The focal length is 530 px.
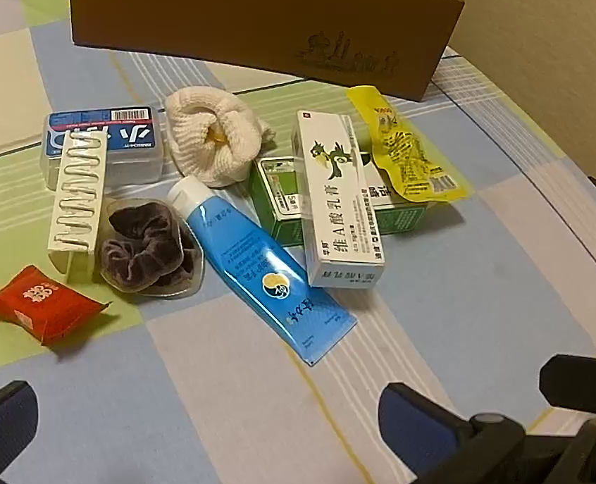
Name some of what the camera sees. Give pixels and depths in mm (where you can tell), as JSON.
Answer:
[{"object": "white ointment box", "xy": [338, 199], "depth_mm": 307}, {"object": "red packet", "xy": [41, 303], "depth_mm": 254}, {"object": "green box", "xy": [280, 196], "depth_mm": 335}, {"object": "rolled white cloth", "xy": [217, 136], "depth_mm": 350}, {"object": "yellow snack pouch", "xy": [407, 150], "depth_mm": 367}, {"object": "clear blue-labelled case", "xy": [111, 143]}]

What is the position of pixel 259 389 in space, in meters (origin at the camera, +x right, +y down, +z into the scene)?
(-0.020, 0.082, 0.284)

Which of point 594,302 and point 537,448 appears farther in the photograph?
point 594,302

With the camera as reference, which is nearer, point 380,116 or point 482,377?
point 482,377

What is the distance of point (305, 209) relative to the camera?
31.7 cm

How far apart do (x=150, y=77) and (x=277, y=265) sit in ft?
0.727

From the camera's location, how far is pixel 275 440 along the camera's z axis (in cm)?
26.8

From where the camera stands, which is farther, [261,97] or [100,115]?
[261,97]

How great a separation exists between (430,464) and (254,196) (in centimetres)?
27.1

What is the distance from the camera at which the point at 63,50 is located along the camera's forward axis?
0.433 metres

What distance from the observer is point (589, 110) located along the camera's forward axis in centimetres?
90.5

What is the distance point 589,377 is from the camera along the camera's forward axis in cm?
15.9

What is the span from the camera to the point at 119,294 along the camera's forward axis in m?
0.299

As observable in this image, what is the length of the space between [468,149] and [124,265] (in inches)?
13.11

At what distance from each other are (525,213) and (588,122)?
0.652 m

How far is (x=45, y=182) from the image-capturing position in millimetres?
338

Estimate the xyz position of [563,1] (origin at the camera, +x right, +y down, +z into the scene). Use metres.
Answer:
(0.538, -0.463, 0.855)

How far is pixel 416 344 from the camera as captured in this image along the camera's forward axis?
326 mm
